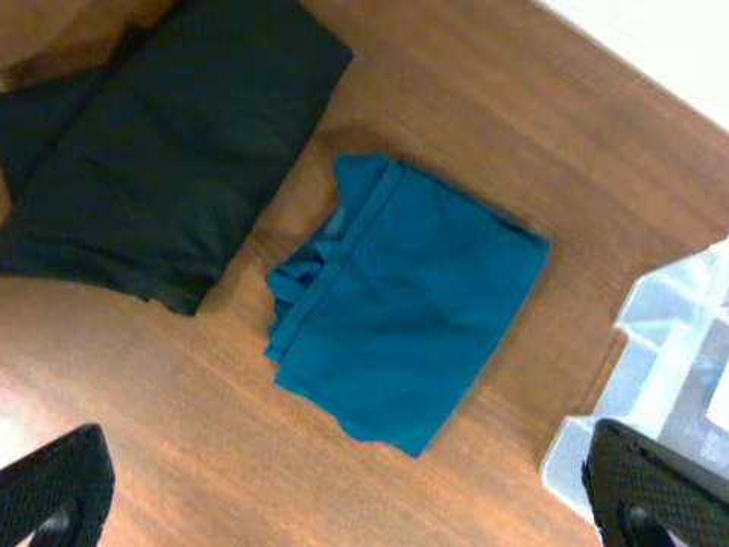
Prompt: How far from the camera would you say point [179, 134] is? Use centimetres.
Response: The depth is 41.8 cm.

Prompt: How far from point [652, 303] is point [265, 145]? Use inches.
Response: My estimate is 15.1 in.

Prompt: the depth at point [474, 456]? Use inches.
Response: That's 18.0 in.

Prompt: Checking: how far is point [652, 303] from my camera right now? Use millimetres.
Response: The depth is 459 mm.

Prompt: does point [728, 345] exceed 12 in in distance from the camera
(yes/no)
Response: Yes

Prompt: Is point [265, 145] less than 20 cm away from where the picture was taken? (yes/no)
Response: No

